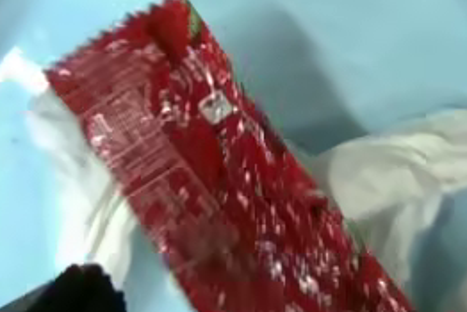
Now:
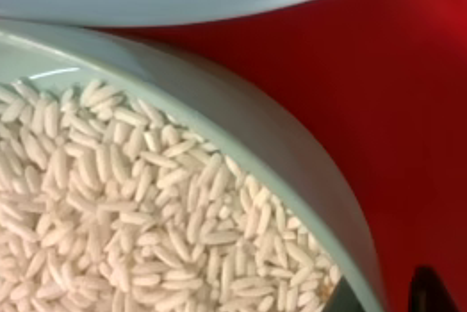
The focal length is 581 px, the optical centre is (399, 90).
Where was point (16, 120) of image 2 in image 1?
out of view
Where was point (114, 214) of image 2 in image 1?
out of view
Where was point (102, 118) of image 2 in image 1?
out of view
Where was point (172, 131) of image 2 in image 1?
out of view
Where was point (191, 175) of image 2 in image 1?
out of view
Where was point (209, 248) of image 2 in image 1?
out of view
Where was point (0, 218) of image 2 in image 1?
out of view
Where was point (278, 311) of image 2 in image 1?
out of view
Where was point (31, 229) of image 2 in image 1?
out of view
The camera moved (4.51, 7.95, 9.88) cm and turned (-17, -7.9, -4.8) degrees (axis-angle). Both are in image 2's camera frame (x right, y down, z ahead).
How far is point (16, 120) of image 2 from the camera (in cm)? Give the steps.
Match in image 1: out of view, so can't triangulate
Depth ≈ 9.9 cm
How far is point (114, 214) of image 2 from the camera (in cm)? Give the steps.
Match in image 1: out of view, so can't triangulate
Depth ≈ 10.1 cm
